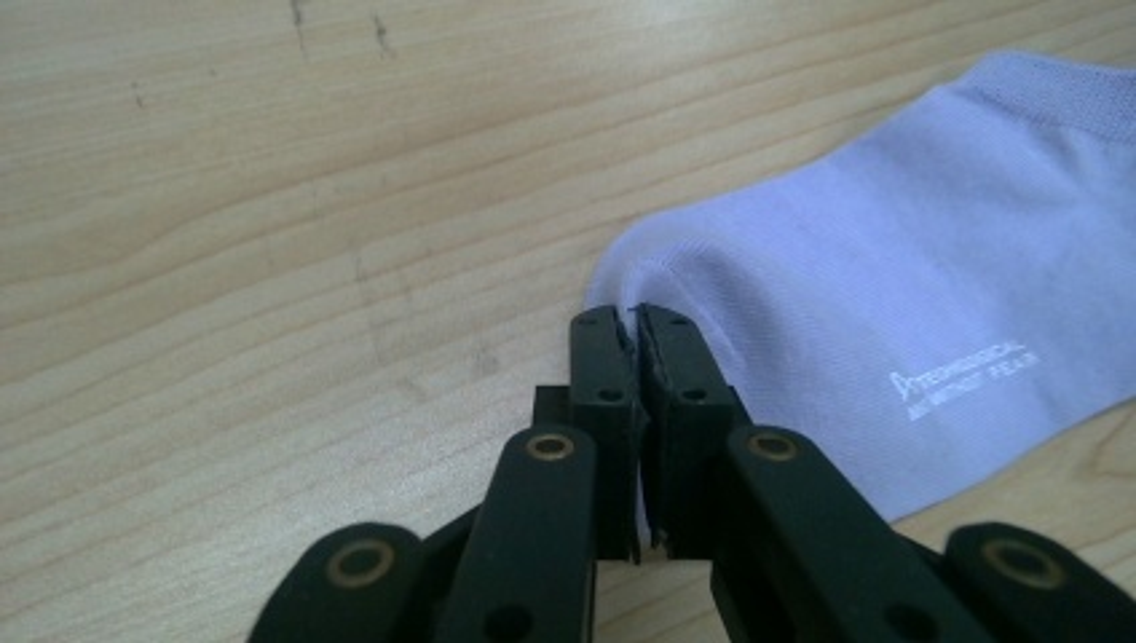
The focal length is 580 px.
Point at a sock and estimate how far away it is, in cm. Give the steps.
Position in the image: (901, 282)
Opposite edges: (843, 149), (995, 471)
Size in pixels = sqrt((995 - 843)^2 + (471 - 149)^2) = 356 px
Actual size ≈ 8.2 cm
Distance from the camera = focal length * actual size / size in pixels = 580 * 8.2 / 356 = 13.4 cm
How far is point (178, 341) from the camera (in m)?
0.12
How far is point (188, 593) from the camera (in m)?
0.11
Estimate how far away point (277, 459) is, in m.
0.12
